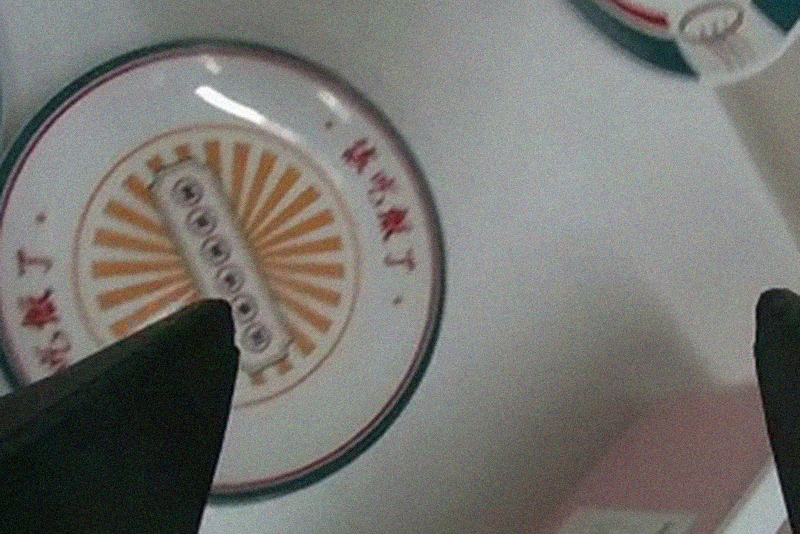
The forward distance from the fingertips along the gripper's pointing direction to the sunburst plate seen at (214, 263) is 5 inches.
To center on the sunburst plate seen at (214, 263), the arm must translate left.
